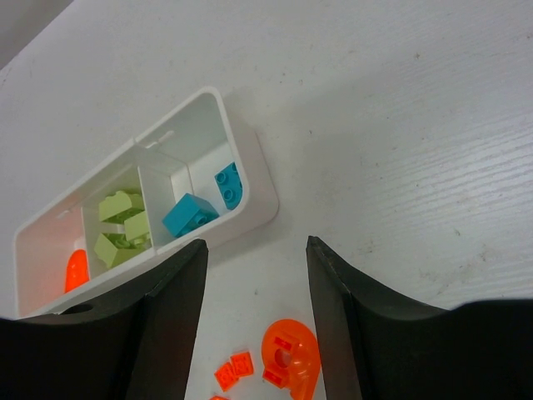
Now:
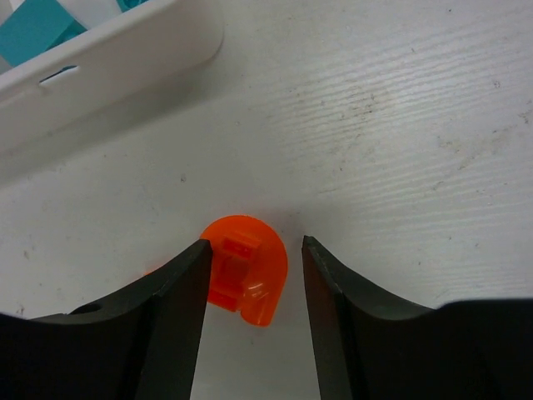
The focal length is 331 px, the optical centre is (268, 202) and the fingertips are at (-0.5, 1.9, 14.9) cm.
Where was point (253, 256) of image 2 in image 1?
[294, 349]
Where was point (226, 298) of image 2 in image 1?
[276, 378]
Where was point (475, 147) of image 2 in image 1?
[448, 278]
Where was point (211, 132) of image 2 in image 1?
[273, 262]
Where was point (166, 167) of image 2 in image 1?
[246, 285]
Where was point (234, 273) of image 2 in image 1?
[282, 361]
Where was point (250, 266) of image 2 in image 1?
[292, 356]
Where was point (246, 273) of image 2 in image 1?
[290, 361]
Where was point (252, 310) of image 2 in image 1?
[296, 389]
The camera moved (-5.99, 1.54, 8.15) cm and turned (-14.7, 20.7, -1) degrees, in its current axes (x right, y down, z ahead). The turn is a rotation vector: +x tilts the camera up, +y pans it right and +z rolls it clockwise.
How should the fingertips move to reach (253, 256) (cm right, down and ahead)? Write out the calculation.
Same point in image 1: (294, 349)
Lens distortion: small
With the camera's turn undone = (294, 349) rotated by (14.7, -20.7, 1) degrees = (172, 258)
Shift in x = 172 − 253 = -81 px
Pixels from centre = 172 − 268 = -96 px
Depth = (focal length × move right − pixels from centre × move ahead) / shift = (331 × (-5.99) − (-96) × 8.15) / (-81) = (-1982.69 − (-782.4)) / (-81) = -1200.29 / (-81) = 14.8 cm
Right of the camera = (x − centre x) × depth / focal length = (253 − 268) × 14.8 / 331 = -0.7 cm
Down from the camera = (y − centre y) × depth / focal length = (256 − 202) × 14.8 / 331 = 2.4 cm
From the fingertips = (right, down, depth) − fingertips = (-0.7, 2.4, 14.8) − (-0.5, 1.9, 14.9) = (-0.2, 0.5, -0.1) cm
Would closing now pinch that exact spot? yes
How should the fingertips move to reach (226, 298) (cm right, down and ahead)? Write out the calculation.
Same point in image 1: (276, 378)
Lens distortion: small
With the camera's turn undone = (276, 378) rotated by (14.7, -20.7, 1) degrees = (154, 285)
Shift in x = 154 − 226 = -72 px
Pixels from centre = 154 − 268 = -114 px
Depth = (focal length × move right − pixels from centre × move ahead) / shift = (331 × (-5.99) − (-114) × 8.15) / (-72) = (-1982.69 − (-929.1)) / (-72) = -1053.59 / (-72) = 14.6 cm
Right of the camera = (x − centre x) × depth / focal length = (226 − 268) × 14.6 / 331 = -1.9 cm
Down from the camera = (y − centre y) × depth / focal length = (298 − 202) × 14.6 / 331 = 4.2 cm
From the fingertips = (right, down, depth) − fingertips = (-1.9, 4.2, 14.6) − (-0.5, 1.9, 14.9) = (-1.4, 2.3, -0.3) cm
Would closing now pinch that exact spot? maybe
